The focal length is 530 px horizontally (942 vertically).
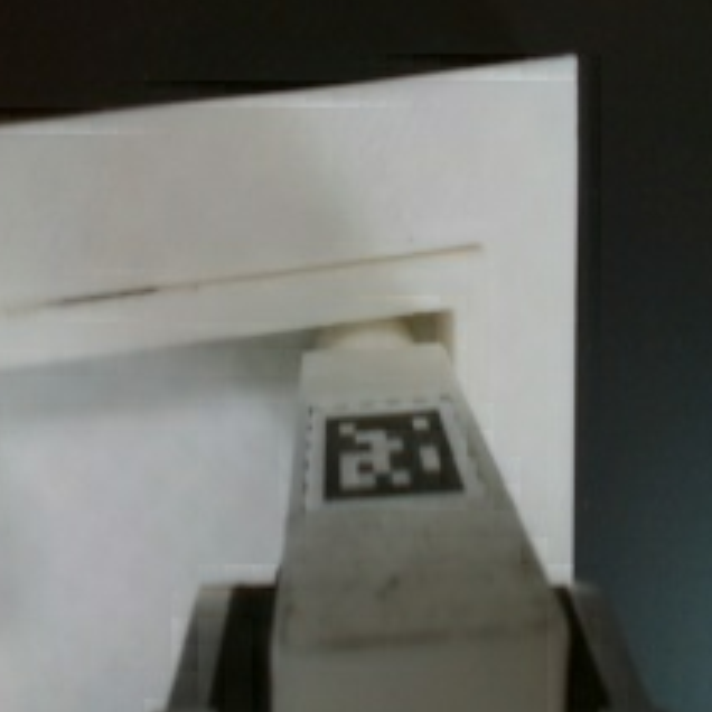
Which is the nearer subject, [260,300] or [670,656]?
[260,300]

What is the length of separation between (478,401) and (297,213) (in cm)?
4.6

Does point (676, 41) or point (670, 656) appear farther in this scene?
point (670, 656)

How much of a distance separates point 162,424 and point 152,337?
3.4 cm

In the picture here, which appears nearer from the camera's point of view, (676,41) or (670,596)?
(676,41)

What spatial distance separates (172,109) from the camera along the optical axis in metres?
0.106

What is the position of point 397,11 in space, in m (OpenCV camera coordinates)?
(0.011, -0.048, 0.132)

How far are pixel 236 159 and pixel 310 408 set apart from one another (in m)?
0.035

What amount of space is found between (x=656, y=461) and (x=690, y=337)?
0.022 metres

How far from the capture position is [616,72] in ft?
0.447

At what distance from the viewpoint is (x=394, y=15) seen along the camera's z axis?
0.433 feet

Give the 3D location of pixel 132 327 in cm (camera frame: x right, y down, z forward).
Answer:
(-4.7, -0.3, 11.2)

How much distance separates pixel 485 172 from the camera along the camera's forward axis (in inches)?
4.35

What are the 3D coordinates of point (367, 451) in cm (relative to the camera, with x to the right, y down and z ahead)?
(0.2, 0.8, 8.1)

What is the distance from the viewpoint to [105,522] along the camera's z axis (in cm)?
14.6

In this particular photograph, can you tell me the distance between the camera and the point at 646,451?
15.2 cm

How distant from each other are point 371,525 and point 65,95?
10.8 centimetres

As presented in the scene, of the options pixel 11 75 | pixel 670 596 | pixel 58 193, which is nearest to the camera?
pixel 58 193

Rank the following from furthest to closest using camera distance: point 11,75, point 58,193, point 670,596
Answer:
point 670,596 > point 11,75 > point 58,193

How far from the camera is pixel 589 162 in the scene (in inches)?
5.49

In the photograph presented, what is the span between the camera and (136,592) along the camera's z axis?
14.9 centimetres

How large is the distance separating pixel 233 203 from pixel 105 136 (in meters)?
0.026

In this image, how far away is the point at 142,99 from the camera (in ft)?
0.436
